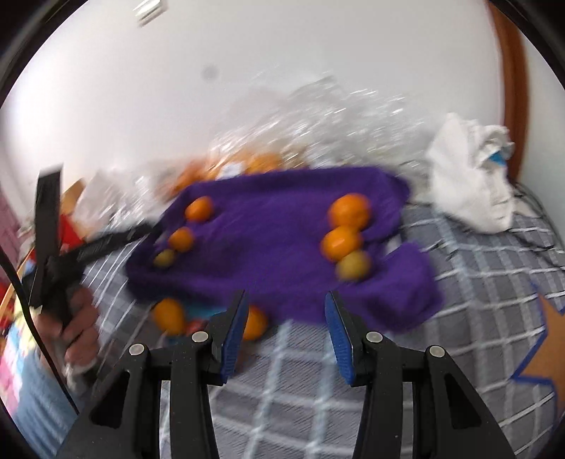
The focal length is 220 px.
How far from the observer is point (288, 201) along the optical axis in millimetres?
312

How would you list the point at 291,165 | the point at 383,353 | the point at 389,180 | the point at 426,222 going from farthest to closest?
the point at 291,165 > the point at 389,180 > the point at 426,222 > the point at 383,353

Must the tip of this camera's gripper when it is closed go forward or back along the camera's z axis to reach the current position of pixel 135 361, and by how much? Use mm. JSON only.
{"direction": "back", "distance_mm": 73}

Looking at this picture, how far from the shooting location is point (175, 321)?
18.3cm

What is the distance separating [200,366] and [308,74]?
0.465m

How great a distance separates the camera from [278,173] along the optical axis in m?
0.320

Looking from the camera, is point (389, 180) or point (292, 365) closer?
point (292, 365)

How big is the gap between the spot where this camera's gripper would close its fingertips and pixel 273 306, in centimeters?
5.1

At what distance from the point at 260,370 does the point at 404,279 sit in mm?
136

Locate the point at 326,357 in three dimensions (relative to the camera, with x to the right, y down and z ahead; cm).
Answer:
(3.1, 9.3, 15.3)

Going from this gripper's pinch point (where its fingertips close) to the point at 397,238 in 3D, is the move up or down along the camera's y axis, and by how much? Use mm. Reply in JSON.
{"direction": "up", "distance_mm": 38}

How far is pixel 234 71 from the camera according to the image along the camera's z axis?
0.346m

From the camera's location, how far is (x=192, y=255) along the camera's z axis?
269 millimetres

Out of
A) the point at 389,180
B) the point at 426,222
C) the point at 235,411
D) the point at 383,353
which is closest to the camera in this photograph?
the point at 383,353

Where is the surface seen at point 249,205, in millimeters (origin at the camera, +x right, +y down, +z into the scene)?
(-58, -54, 330)

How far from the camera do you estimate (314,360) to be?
15.3 cm

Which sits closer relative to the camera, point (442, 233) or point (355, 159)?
point (442, 233)

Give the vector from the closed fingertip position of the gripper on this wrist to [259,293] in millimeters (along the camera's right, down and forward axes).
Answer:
(-23, 7, 42)

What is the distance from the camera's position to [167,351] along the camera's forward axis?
7.0 centimetres

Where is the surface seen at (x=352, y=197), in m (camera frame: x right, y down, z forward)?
(0.071, -0.045, 0.225)

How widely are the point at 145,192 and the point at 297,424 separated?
0.469 meters

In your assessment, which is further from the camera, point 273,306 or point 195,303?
point 195,303

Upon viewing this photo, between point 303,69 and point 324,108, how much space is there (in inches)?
3.93

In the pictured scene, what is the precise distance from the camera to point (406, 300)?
0.139m

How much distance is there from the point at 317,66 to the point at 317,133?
0.489 ft

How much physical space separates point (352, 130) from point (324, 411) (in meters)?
0.400

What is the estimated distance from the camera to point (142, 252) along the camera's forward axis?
10.21 inches
